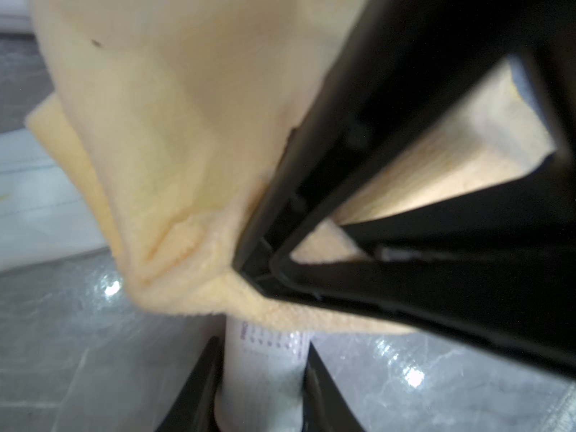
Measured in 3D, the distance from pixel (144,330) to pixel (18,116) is 8.8 cm.
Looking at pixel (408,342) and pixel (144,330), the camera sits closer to pixel (144,330).
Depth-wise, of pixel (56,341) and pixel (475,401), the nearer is pixel (56,341).
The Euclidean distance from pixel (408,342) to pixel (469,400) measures 4.1 cm.
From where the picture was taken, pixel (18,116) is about 7.8 cm away.
